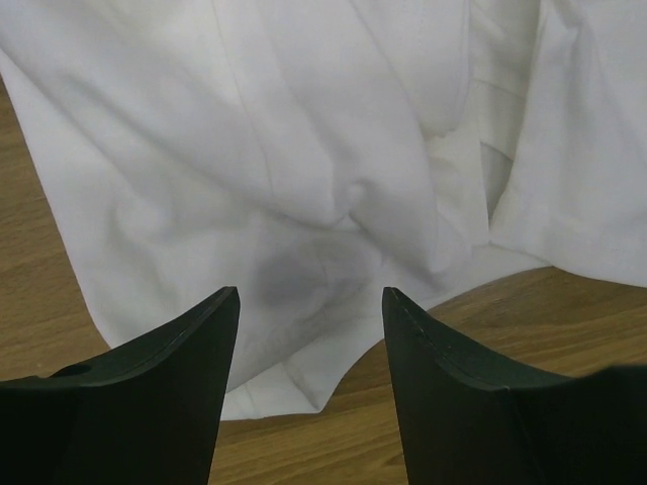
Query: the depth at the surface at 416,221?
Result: Looks like 15.9 centimeters.
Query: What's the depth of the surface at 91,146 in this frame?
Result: About 15.6 centimeters.
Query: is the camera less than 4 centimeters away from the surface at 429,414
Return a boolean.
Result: false
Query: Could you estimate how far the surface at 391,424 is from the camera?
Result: Maybe 19.7 centimeters.
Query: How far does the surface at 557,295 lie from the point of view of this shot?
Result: Approximately 18.4 centimeters.
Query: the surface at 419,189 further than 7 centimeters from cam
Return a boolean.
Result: true
